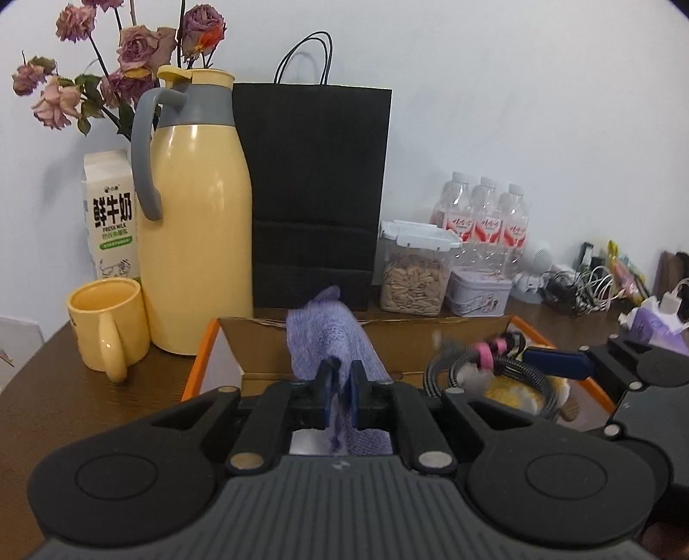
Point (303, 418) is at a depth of 92 millimeters.
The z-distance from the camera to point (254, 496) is 47 millimeters.
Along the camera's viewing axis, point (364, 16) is 413 millimeters out.
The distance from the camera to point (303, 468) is 57 millimeters.
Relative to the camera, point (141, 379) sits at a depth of 279 millimeters.
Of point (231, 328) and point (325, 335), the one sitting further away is point (231, 328).
